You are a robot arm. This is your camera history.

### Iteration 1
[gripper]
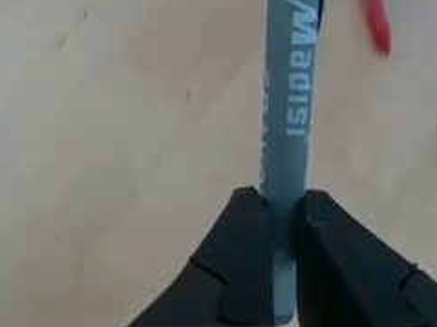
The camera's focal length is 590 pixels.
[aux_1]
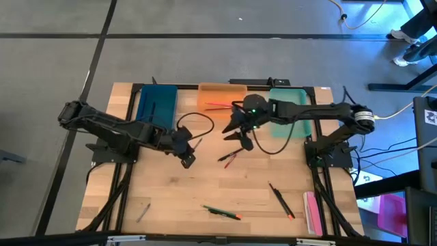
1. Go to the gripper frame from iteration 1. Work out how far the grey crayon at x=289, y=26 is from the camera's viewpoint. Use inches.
About 3.6 inches.
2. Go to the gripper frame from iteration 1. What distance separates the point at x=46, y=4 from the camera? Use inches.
About 9.7 inches.

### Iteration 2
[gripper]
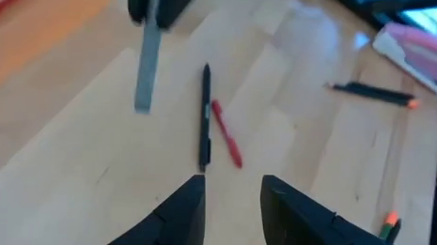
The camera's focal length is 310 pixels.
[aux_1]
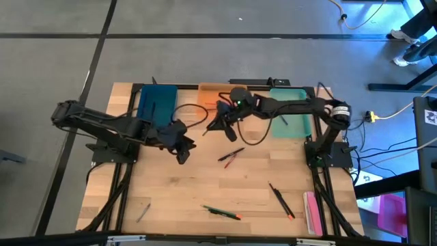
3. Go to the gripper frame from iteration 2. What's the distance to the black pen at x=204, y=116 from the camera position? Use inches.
About 14.1 inches.
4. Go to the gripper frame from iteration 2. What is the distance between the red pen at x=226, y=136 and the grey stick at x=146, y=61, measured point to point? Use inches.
About 8.9 inches.
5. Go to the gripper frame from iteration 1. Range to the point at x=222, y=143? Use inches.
About 10.3 inches.
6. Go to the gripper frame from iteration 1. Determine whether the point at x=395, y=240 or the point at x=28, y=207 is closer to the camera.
The point at x=28, y=207.
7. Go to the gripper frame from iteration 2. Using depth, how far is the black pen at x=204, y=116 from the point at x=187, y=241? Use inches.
About 11.6 inches.
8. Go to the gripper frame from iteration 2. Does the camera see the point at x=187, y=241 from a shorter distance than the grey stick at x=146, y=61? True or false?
True.
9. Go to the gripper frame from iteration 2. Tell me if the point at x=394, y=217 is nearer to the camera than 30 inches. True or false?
True.
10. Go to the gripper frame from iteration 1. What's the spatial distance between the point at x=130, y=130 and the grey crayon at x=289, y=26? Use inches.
About 6.6 inches.
